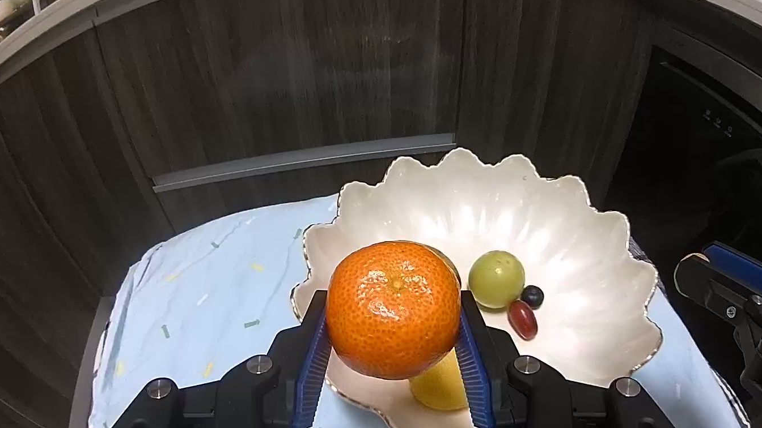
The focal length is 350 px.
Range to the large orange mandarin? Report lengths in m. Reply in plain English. Depth: 0.095 m.
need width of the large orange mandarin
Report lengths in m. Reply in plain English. 0.039 m
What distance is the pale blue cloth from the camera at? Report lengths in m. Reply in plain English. I'd estimate 0.290 m.
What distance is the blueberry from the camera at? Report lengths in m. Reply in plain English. It's 0.272 m away.
